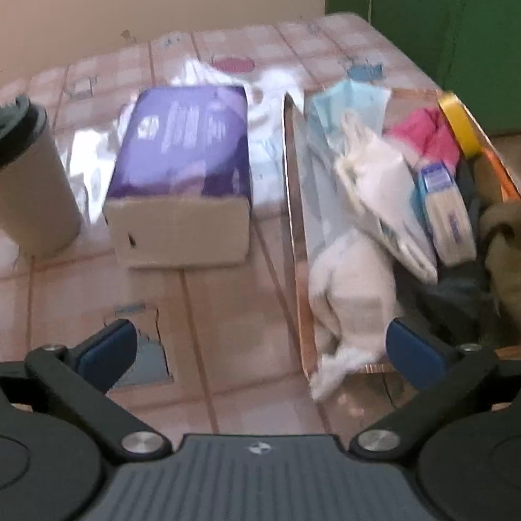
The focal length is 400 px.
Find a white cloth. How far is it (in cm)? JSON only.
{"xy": [350, 288], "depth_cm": 23.6}
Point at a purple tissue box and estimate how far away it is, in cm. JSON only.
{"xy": [181, 177], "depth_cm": 25.3}
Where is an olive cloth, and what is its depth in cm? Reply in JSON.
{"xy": [519, 280], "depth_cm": 23.1}
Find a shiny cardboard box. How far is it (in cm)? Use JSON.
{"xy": [292, 209], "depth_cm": 32.0}
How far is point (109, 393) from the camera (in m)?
0.240
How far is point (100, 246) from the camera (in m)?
0.318
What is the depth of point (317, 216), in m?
0.321
